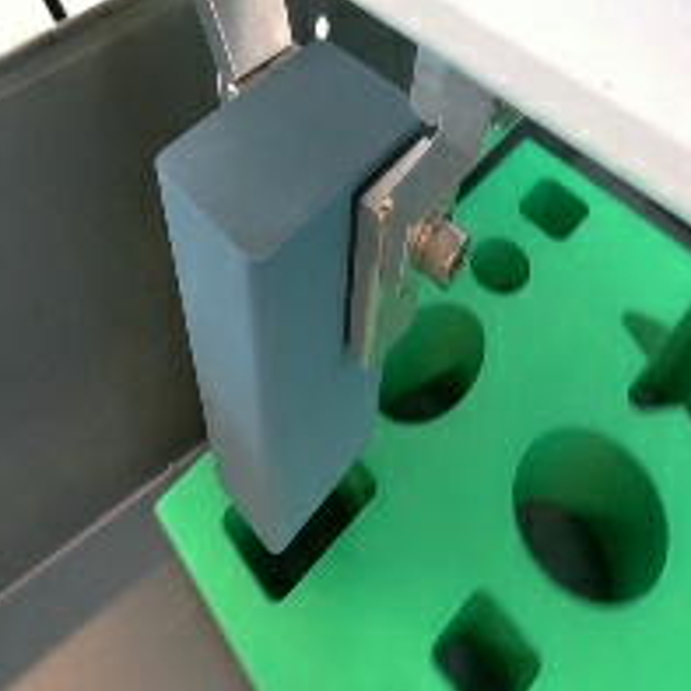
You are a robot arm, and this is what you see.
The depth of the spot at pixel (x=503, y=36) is 6.9 cm.
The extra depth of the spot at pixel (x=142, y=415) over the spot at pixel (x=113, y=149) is 4.6 cm.
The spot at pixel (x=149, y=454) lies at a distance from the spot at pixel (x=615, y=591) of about 21.3 cm.
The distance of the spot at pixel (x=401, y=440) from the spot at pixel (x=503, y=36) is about 15.6 cm.
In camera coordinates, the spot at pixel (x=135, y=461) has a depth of 25.3 cm.
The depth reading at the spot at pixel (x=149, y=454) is 25.6 cm.
